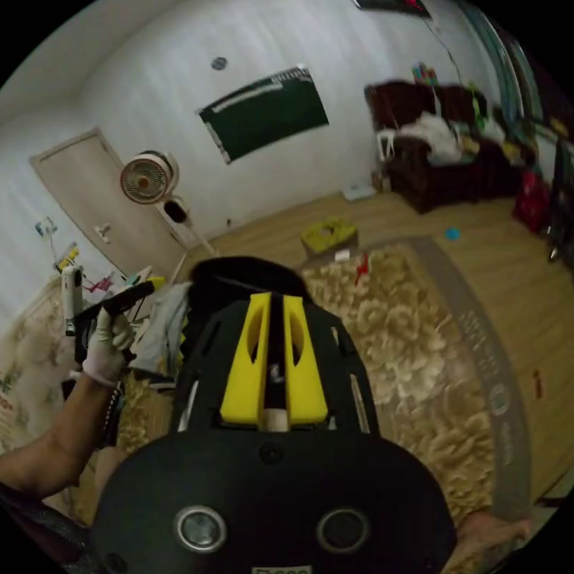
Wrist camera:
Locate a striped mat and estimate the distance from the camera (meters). I don't see the striped mat anywhere in the frame.
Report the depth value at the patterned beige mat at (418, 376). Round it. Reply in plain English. The depth is 0.4 m.
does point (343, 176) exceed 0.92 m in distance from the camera yes
